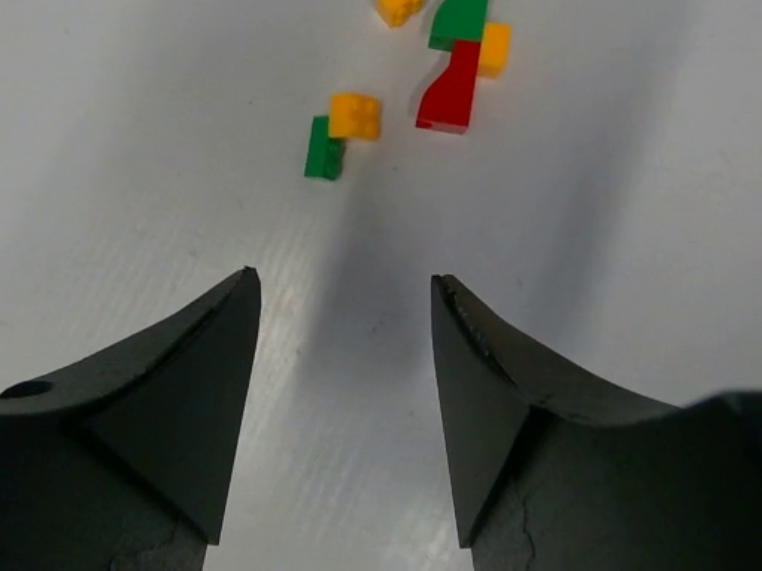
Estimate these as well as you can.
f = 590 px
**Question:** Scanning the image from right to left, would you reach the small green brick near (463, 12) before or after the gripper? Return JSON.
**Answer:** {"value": "before"}

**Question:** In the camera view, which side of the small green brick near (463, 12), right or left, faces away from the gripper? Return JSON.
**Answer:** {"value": "right"}

